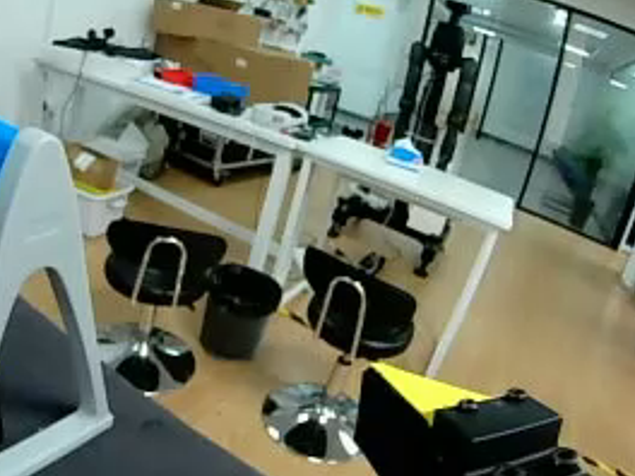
If I'm looking through this camera, how far away is pixel (x=374, y=70)?
19.2 ft
i need the depth for pixel (x=109, y=313)
5.7 ft
Tell me the distance between the camera and pixel (x=188, y=465).
1.3 ft
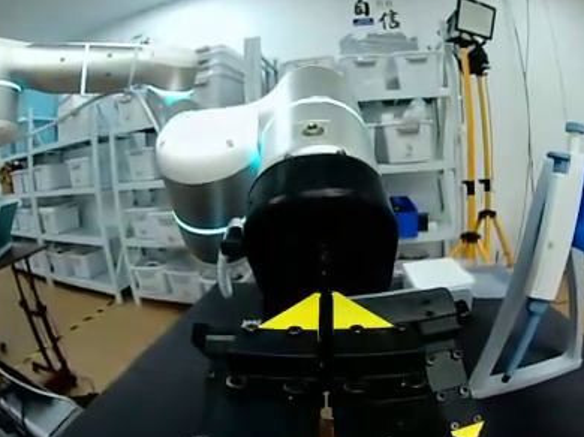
If I'm looking through this camera, how far away is pixel (x=345, y=81)?
1.0 ft
i need the depth for pixel (x=102, y=147)
7.6 ft
Tell me the distance between the camera and pixel (x=541, y=350).
1.0 ft
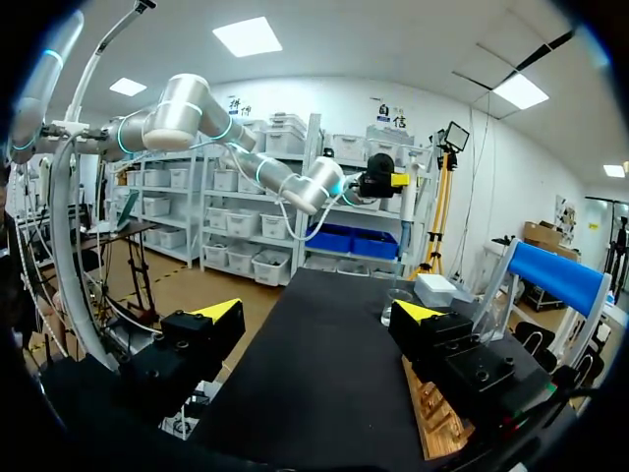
If I'm looking through this camera, how far away is pixel (x=338, y=231)?
7.2 ft
i need the depth for pixel (x=171, y=228)
8.1 ft
Tell me the distance between the camera and pixel (x=244, y=207).
8.2 ft
